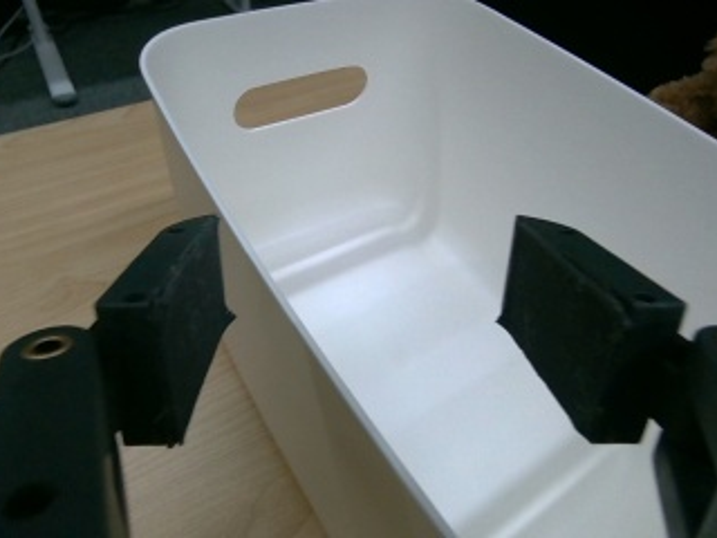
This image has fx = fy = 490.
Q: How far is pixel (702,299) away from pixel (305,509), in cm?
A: 20.7 centimetres
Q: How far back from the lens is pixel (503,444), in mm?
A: 259 millimetres
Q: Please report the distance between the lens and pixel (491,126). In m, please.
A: 0.294 metres
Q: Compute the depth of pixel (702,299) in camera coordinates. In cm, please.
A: 22.6 centimetres
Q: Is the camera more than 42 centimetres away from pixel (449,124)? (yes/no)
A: No
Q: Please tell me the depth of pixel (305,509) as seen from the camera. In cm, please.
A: 22.8 centimetres
